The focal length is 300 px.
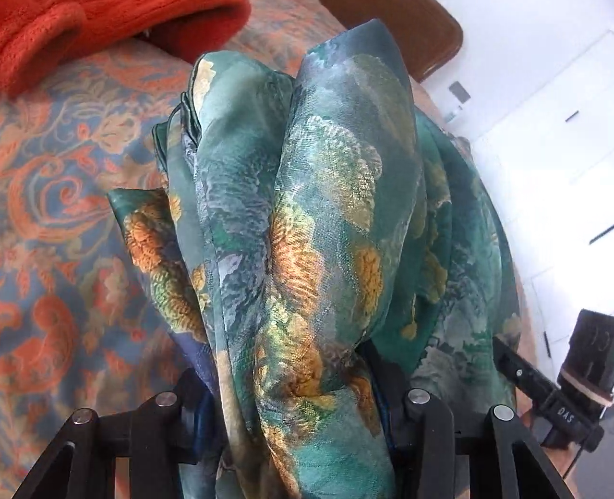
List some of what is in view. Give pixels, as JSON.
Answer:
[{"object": "orange fleece garment", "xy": [52, 9]}]

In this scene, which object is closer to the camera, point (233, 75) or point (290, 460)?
point (290, 460)

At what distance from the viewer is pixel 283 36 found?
58.9 centimetres

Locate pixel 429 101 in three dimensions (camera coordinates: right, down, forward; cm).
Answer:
(69.6, -83.8, 141.7)

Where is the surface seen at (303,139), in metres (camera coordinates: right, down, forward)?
(-0.001, -0.030, 0.078)

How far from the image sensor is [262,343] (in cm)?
7.0

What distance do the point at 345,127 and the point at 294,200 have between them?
0.025m

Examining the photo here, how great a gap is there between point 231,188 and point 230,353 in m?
0.049

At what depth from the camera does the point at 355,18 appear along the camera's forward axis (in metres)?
1.237

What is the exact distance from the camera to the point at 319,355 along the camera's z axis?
67 mm

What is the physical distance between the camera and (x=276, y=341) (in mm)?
67

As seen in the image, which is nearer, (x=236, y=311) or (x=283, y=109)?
(x=236, y=311)

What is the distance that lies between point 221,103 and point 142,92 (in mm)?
219

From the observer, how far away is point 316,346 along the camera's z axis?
0.220 feet

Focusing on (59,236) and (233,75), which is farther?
(59,236)

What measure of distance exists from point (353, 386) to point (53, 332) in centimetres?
15.7

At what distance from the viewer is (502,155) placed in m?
1.789

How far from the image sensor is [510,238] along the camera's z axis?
1.596 meters
